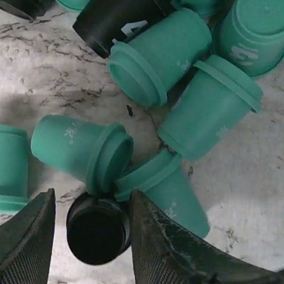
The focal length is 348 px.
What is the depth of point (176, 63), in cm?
15.5
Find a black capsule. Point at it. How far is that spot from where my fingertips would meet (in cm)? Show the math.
Where the fingertips would meet: at (83, 201), depth: about 14.9 cm
Black capsule: at (98, 229), depth: about 14.6 cm
Forward = object depth - fingertip depth = 14.6 - 14.9 = -0.3 cm
Right of the fingertips: about 0.6 cm
Down from the fingertips: about 1.2 cm
Distance = sqrt(forward^2 + right^2 + down^2) = sqrt((-0.3)^2 + 0.6^2 + 1.2^2) = 1.4 cm
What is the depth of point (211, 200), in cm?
17.8
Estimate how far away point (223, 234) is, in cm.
17.7
